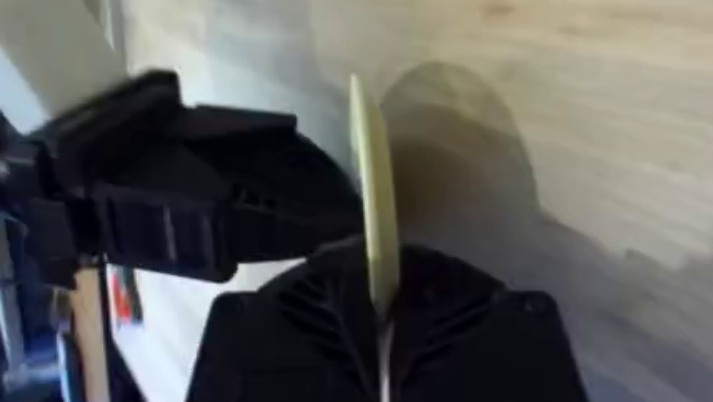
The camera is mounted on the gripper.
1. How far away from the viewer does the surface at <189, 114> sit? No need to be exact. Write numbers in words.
Two hundred eighty-four millimetres
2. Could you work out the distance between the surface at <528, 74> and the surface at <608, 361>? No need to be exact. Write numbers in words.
Ninety-four millimetres
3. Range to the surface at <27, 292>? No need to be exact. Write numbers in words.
Two thousand two hundred eight millimetres
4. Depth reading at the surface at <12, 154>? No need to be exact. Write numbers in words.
Two hundred twenty-seven millimetres
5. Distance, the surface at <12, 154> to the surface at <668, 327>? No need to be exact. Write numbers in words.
Two hundred twenty-seven millimetres
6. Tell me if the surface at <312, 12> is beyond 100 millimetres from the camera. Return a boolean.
True
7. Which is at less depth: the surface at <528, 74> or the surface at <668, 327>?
The surface at <668, 327>
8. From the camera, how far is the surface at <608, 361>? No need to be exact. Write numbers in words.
One hundred eighty-five millimetres
